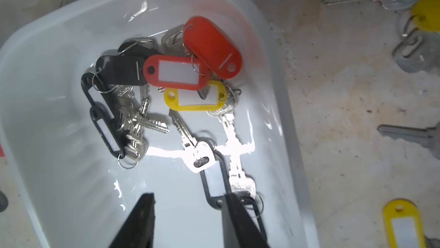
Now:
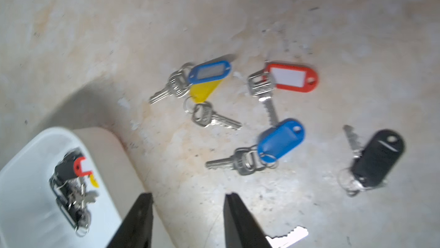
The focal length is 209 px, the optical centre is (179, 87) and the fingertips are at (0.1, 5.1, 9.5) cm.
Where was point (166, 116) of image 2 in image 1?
[345, 35]
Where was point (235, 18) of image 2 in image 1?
out of view
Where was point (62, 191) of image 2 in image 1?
[105, 99]
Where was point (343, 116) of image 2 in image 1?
out of view
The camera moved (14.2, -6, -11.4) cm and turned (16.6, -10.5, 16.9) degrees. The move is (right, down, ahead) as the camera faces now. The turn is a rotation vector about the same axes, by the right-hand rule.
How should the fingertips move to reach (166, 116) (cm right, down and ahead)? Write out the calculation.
Match in image 1: (345, 35)
Lens distortion: small
With the camera's turn undone = (345, 35) rotated by (-16.6, 10.5, -16.9) degrees = (386, 36)
Shift in x = 386 - 166 = 220 px
Pixels from centre = 386 - 179 = 207 px
Depth = (focal length * move right - pixels from centre * move ahead) / shift = (209 * 14.2 - 207 * (-11.4)) / 220 = (2967.8 - (-2359.8)) / 220 = 5327.6 / 220 = 24.2 cm
Right of the camera ~ -1.5 cm
Down from the camera ~ 3.1 cm
Offset = (right, down, depth) - fingertips = (-1.5, 3.1, 24.2) - (0.1, 5.1, 9.5) = (-1.6, -2.0, 14.7) cm
Would the fingertips close on that exact spot? no
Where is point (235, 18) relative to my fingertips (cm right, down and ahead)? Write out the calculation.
Match in image 1: out of view, so can't triangulate
Depth ~ 21.6 cm
Right of the camera ~ 5.8 cm
Down from the camera ~ -6.6 cm
Offset = (right, down, depth) - fingertips = (5.8, -6.6, 21.6) - (0.1, 5.1, 9.5) = (5.7, -11.7, 12.1) cm
Would the fingertips close on that exact spot? no
